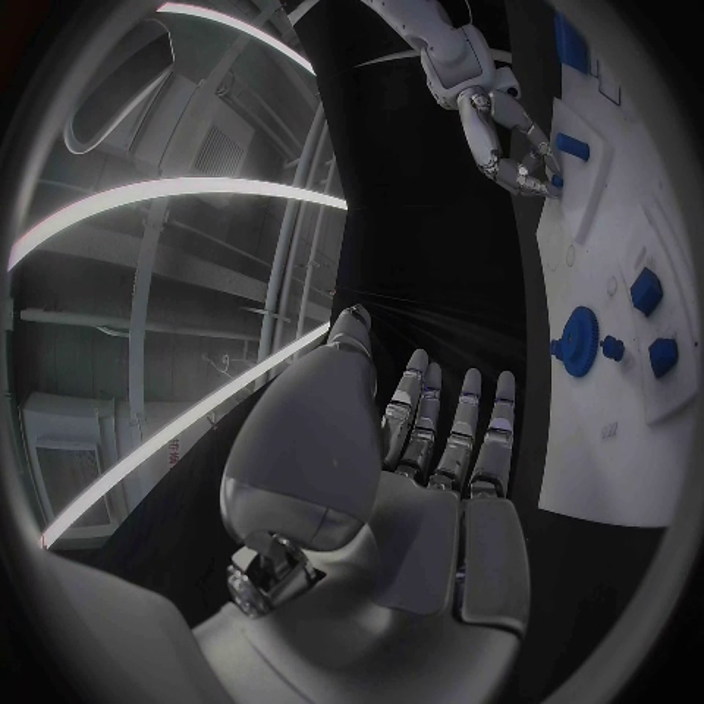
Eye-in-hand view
> From the camera, how far is the point at (377, 310)?
a: 0.5 feet
b: 2.1 feet
c: 1.0 feet
d: 4.5 feet
d
